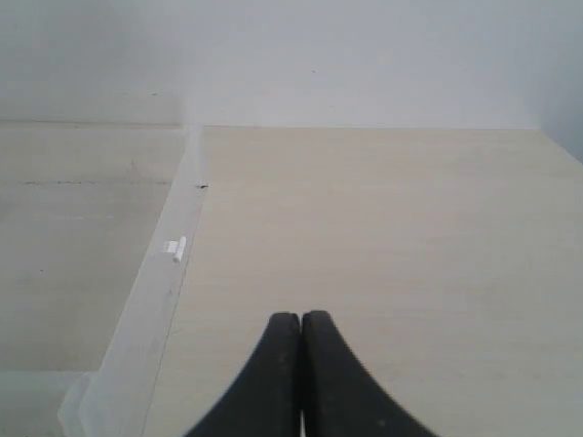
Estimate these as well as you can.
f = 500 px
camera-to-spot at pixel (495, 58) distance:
65.9 cm
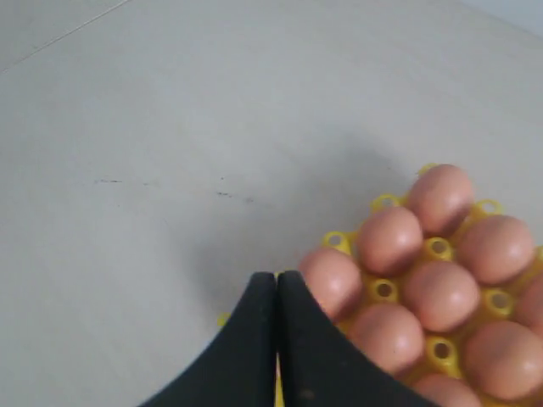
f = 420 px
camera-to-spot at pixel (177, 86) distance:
47.7 cm
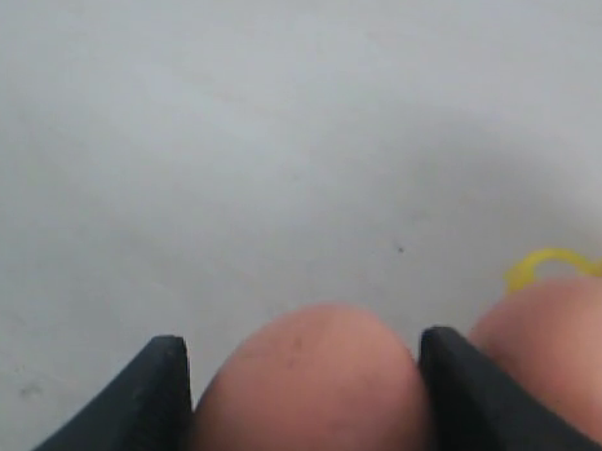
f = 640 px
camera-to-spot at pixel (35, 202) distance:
25.8 cm
